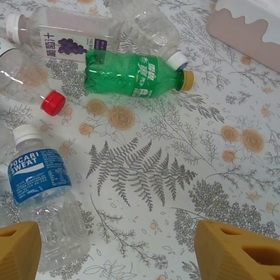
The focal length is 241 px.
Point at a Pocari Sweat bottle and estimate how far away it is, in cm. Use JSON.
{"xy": [43, 195], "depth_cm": 25.0}
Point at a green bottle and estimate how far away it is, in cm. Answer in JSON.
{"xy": [130, 74], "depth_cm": 32.3}
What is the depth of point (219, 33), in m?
0.434
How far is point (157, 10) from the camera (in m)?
0.424
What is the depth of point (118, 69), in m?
0.323
